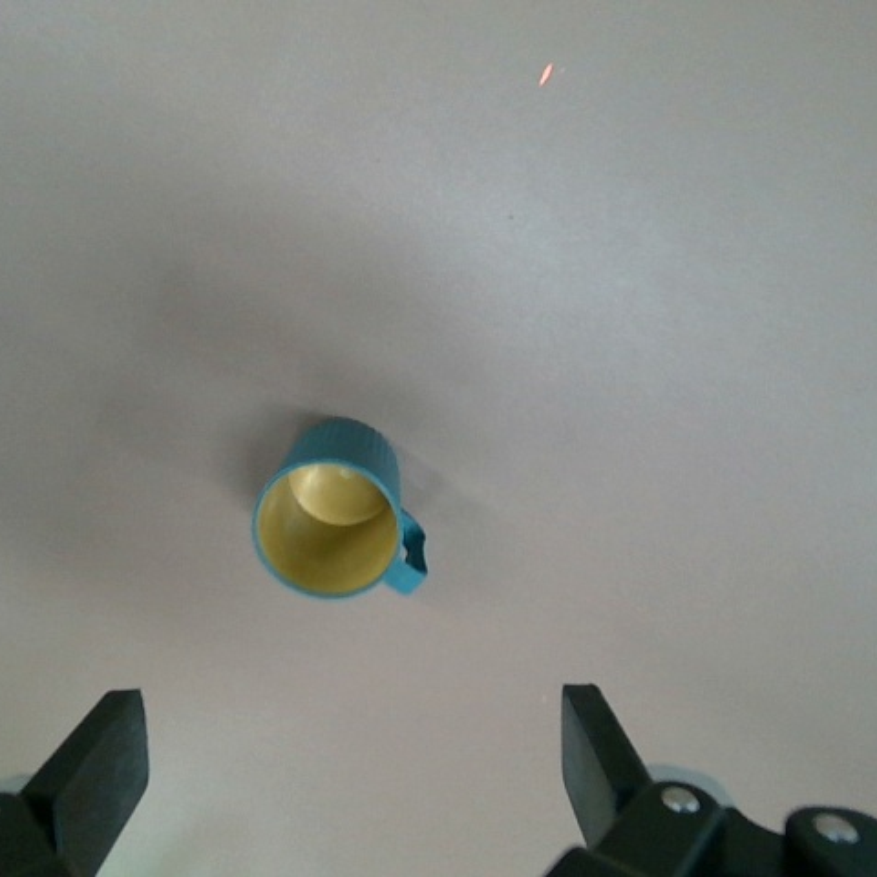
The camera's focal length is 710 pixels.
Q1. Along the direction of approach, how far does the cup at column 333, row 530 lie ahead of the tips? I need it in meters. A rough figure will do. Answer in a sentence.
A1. The axial distance from the jaws to the cup at column 333, row 530 is 0.30 m.

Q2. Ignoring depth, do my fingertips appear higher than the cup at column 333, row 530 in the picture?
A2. No.

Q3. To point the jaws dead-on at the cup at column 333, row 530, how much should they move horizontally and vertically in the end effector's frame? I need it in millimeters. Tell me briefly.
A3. Move the gripper 31 mm left and 34 mm down.

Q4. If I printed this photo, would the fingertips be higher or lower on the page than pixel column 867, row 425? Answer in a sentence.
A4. In the photo, the fingertips appear lower than pixel column 867, row 425.

